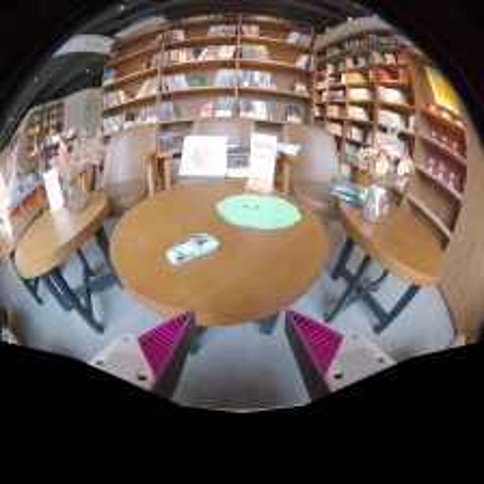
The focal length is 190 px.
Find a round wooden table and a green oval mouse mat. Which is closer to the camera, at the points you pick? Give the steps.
Round wooden table: at (249, 277), depth ≈ 35.2 cm
Green oval mouse mat: at (260, 212), depth ≈ 55.4 cm
Depths: 35.2 < 55.4
Closer: round wooden table
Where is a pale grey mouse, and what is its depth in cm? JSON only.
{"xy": [193, 249], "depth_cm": 38.4}
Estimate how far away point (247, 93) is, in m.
1.757
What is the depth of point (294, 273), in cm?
36.5
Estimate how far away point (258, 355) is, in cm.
70.0
